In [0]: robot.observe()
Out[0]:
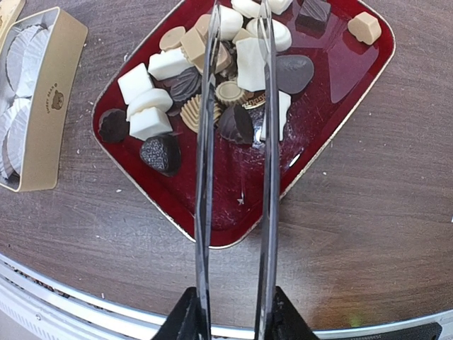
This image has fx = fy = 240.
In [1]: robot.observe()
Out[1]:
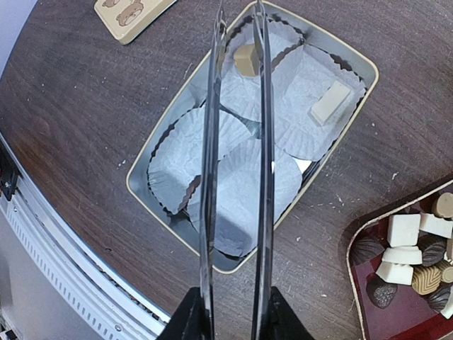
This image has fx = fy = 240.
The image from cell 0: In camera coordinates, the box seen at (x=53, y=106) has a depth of 0.19 m.
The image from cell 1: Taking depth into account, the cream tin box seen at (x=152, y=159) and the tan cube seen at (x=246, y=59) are 0.12 m apart.
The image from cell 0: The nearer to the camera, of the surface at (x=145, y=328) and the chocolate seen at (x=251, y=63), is the chocolate seen at (x=251, y=63).
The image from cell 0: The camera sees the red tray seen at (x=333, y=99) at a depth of 0.17 m.
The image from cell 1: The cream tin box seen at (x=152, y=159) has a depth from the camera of 0.20 m.
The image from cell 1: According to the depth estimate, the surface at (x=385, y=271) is 0.16 m from the camera.
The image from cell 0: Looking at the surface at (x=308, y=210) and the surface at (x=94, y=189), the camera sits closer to the surface at (x=308, y=210).
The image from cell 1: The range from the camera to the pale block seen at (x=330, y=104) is 0.17 m.
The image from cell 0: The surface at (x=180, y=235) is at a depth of 0.19 m.
